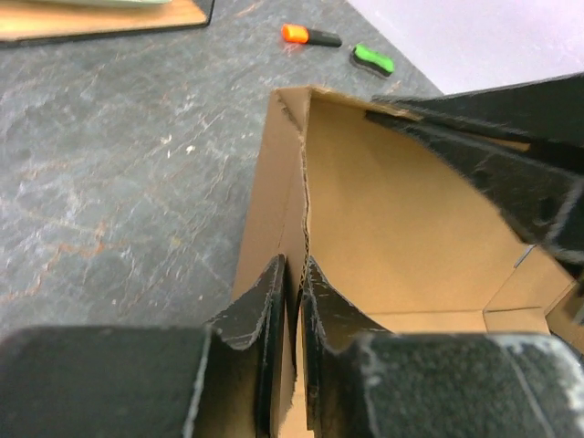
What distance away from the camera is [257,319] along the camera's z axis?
8.3 cm

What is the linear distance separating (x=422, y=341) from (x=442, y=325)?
1.097 feet

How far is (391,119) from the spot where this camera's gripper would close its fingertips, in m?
0.083

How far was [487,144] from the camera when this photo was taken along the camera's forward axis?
0.130m

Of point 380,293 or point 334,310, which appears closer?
point 334,310

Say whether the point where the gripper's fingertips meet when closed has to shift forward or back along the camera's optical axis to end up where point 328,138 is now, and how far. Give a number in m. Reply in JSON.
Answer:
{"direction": "forward", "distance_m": 0.047}

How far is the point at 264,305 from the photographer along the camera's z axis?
0.093 meters

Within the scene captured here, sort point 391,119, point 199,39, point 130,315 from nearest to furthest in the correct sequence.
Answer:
point 391,119 → point 130,315 → point 199,39

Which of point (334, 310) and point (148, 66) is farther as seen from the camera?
point (148, 66)

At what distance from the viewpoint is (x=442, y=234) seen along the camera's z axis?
0.270 meters

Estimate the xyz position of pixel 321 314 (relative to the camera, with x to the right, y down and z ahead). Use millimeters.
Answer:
(6, 23, 87)

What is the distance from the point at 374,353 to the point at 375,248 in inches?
9.13

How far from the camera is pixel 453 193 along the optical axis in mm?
248

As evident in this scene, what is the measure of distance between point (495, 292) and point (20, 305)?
392mm

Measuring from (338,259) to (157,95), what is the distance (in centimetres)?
26.8

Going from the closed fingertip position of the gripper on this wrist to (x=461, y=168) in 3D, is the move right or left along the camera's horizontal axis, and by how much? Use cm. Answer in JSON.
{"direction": "right", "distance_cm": 6.5}

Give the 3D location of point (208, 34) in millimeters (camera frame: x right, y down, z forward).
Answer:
(-117, -245, 467)

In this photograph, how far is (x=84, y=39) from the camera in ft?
1.237

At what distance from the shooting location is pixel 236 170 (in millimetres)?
369

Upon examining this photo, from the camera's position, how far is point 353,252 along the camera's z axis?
260 mm

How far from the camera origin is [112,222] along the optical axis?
29.0 centimetres

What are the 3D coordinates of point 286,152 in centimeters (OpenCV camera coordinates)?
(-0.5, -3.0, 15.9)

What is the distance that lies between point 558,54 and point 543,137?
0.602 metres

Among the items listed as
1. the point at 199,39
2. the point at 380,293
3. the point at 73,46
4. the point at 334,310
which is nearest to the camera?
the point at 334,310

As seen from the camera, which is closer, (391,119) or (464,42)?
(391,119)

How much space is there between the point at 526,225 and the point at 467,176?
0.032 meters

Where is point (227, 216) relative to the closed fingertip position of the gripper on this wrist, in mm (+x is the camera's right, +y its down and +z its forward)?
(-64, -22, 187)
